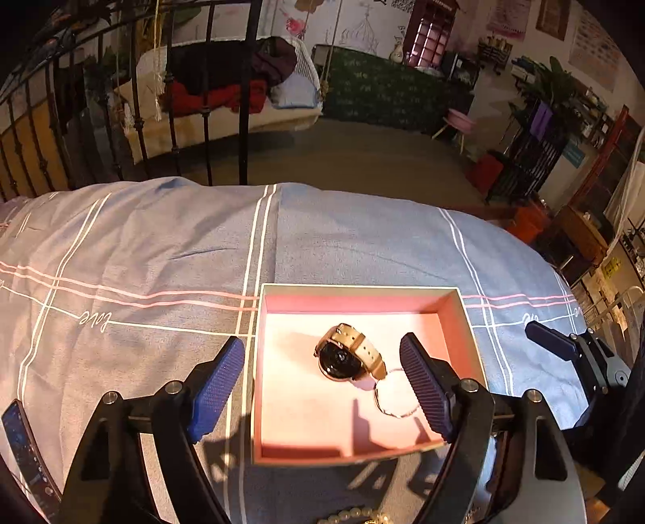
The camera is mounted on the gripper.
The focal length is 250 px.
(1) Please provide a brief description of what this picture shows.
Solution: Black gripper jaws are positioned over an open box containing a watch with a tan strap and a thin ring-shaped item, set on a blue-grey cloth in a furnished room.
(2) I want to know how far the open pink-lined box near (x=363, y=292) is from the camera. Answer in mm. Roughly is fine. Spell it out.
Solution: two hundred twenty-eight millimetres
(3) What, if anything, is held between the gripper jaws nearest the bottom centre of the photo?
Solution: Nothing appears to be held.
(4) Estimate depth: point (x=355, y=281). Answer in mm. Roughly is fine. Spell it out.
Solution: two hundred eighty-four millimetres
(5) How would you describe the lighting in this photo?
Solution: Bright in the foreground, dimmer in the background.
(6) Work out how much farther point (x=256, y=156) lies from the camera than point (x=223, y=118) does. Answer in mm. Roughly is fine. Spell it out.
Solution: four hundred twenty-three millimetres
